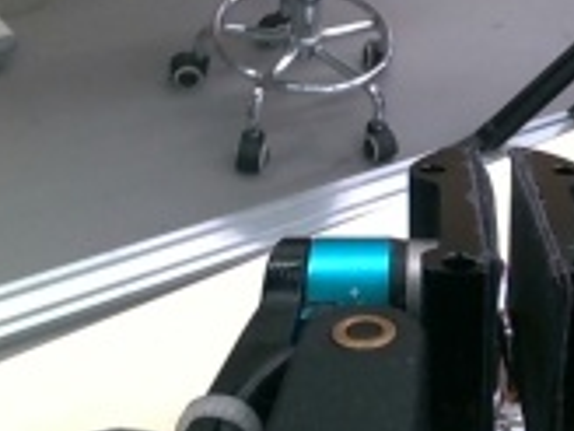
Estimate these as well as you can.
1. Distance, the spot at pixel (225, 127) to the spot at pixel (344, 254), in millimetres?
approximately 1282 mm
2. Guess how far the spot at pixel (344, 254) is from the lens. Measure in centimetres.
approximately 9 cm
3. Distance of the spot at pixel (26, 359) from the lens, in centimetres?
approximately 36 cm
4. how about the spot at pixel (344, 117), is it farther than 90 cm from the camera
yes
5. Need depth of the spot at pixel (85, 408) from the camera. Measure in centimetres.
approximately 34 cm
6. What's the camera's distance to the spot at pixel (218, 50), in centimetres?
approximately 133 cm
